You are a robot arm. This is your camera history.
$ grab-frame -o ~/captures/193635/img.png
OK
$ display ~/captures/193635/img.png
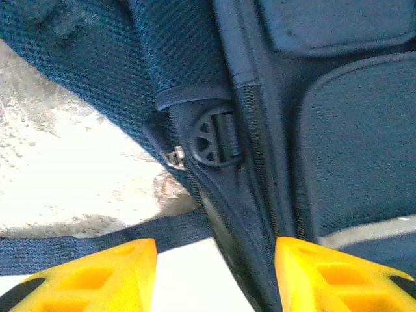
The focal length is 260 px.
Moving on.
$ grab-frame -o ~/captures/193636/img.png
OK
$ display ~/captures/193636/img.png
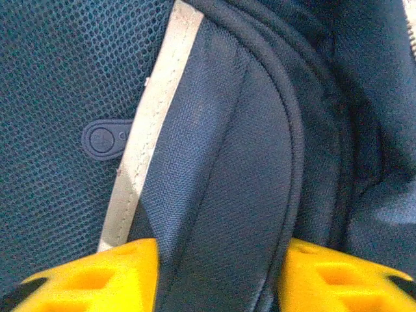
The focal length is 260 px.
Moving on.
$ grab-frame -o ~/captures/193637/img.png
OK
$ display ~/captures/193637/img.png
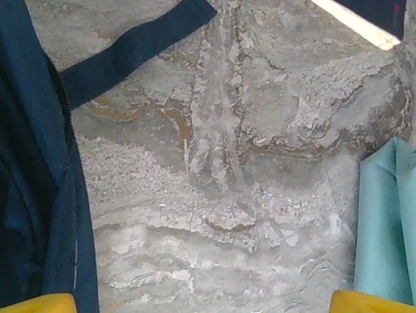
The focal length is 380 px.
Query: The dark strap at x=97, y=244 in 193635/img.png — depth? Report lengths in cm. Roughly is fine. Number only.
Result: 16
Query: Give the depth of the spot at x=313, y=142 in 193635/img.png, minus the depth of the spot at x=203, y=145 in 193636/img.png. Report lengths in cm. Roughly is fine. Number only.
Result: 6
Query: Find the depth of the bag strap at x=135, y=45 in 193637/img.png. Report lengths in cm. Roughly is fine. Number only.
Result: 26
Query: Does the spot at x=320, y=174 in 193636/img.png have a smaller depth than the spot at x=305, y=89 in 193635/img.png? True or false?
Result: true
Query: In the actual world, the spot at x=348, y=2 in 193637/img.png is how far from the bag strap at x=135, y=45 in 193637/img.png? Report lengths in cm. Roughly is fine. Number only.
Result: 21
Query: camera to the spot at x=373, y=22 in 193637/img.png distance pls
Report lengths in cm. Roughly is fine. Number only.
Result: 36
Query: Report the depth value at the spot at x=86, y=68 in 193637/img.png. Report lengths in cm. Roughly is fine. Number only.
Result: 24
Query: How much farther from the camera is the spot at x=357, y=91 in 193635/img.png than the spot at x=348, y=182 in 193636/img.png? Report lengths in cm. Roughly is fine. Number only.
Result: 6
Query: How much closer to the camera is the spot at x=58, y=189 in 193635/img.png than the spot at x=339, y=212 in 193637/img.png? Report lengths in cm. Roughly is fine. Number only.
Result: 15
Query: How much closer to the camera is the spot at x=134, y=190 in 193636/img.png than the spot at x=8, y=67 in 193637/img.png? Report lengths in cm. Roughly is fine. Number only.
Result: 7
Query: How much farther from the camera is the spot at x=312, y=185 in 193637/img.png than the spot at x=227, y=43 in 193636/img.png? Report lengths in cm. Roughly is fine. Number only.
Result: 22
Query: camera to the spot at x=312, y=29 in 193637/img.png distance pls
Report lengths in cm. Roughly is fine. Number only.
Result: 34
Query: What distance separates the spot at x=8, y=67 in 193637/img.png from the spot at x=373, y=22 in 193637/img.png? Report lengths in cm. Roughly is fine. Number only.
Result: 32
